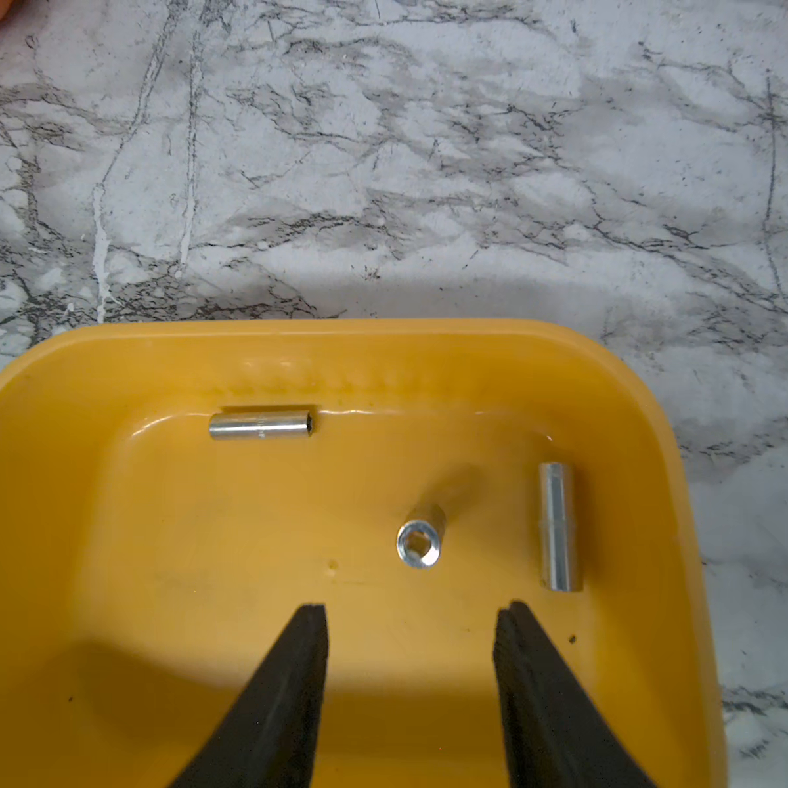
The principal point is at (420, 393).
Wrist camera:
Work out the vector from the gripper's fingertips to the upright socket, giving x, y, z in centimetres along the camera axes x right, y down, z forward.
(0.4, 0.9, 9.0)
